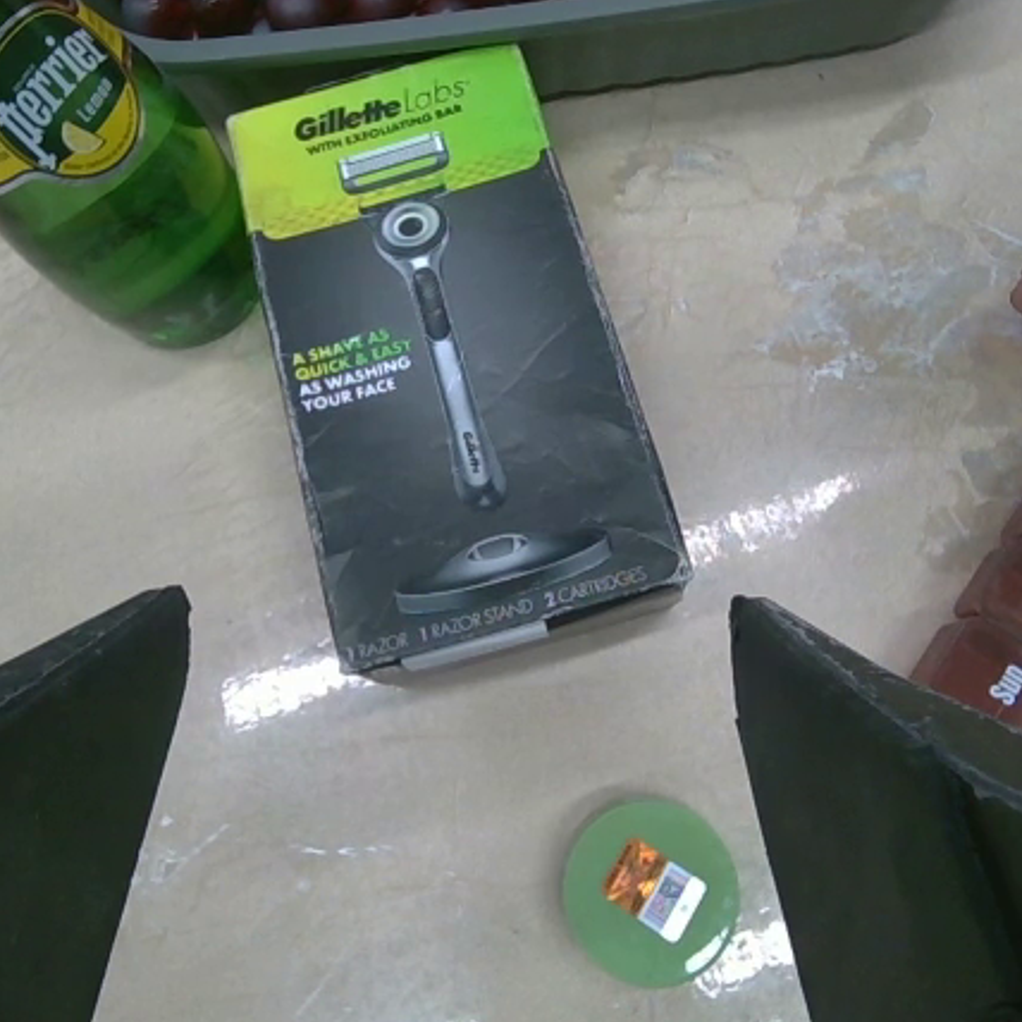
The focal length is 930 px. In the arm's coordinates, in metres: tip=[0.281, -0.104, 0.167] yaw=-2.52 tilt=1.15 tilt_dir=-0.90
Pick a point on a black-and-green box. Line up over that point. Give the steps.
Black-and-green box: pixel (488, 505)
Spot straight below the gripper: (528, 687)
Offset right in the image ≈ -0.007 m
Offset up in the image ≈ 0.045 m
Image right, in the arm's axes = (cos(yaw), sin(yaw)) = (cos(-2.52), sin(-2.52)) = (-0.813, -0.582)
Image up, in the arm's axes = (-sin(yaw), cos(yaw)) = (0.582, -0.813)
Move = offset right · image right + offset up · image up = -0.007 · (-0.813, -0.582) + 0.045 · (0.582, -0.813) = (0.032, -0.033) m
Goal = tip + move = (0.281, -0.104) + (0.032, -0.033) = (0.313, -0.137) m
Distance to move = √(0.032² + (-0.033)²) = 0.046 m
Lined up before moving (within 0.02 m)? 0.046 ≥ 0.02, so no
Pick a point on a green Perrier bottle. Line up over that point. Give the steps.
Green Perrier bottle: pixel (87, 158)
Spot straight below the gripper: (528, 687)
Offset right in the image ≈ -0.103 m
Offset up in the image ≈ 0.123 m
Image right, in the arm's axes = (cos(yaw), sin(yaw)) = (cos(-2.52), sin(-2.52)) = (-0.813, -0.582)
Image up, in the arm's axes = (-sin(yaw), cos(yaw)) = (0.582, -0.813)
Move = offset right · image right + offset up · image up = -0.103 · (-0.813, -0.582) + 0.123 · (0.582, -0.813) = (0.155, -0.040) m
Goal = tip + move = (0.281, -0.104) + (0.155, -0.040) = (0.436, -0.144) m
Distance to move = √(0.155² + (-0.040)²) = 0.160 m
Lined up before moving (within 0.02 m)? 0.160 ≥ 0.02, so no
